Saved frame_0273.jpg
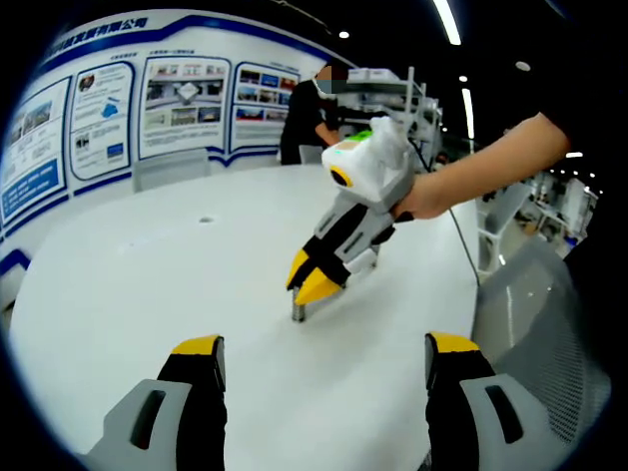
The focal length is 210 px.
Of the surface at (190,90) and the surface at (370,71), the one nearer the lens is the surface at (190,90).
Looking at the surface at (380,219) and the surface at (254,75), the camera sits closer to the surface at (380,219).
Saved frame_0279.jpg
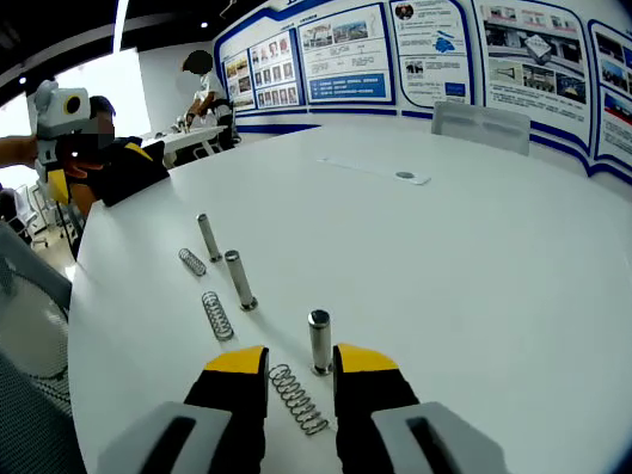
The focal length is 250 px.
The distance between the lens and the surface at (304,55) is 8.0 ft.
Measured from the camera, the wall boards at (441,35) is 4.5 ft away.
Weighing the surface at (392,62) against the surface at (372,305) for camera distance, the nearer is the surface at (372,305).
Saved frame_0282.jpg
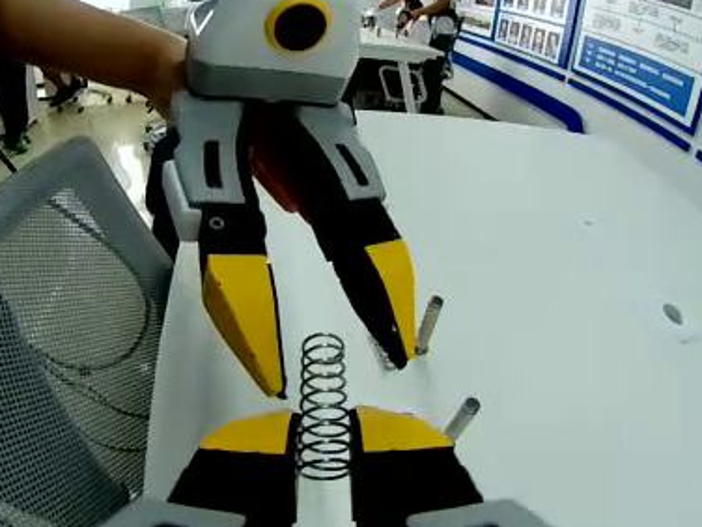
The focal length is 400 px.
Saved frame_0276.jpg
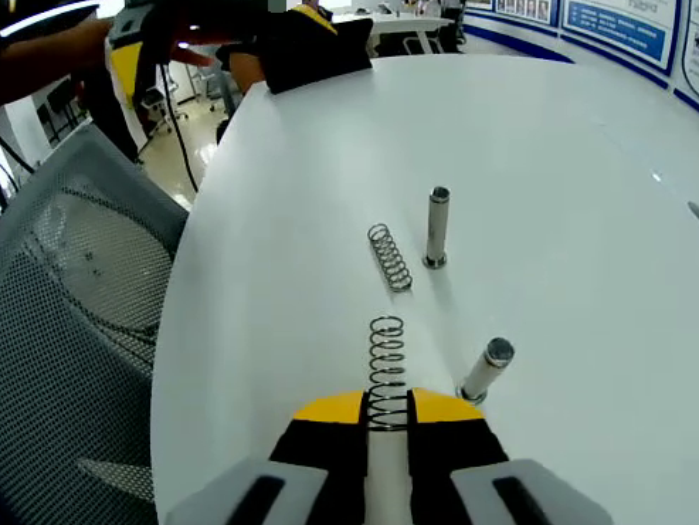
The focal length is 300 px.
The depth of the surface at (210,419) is 0.5 ft.
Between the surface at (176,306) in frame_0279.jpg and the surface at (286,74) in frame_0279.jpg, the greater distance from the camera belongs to the surface at (286,74) in frame_0279.jpg.
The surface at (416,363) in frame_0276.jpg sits 0.5 ft from the camera.
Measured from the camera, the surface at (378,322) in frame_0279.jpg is 0.6 ft away.
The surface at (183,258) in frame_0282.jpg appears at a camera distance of 1.3 ft.
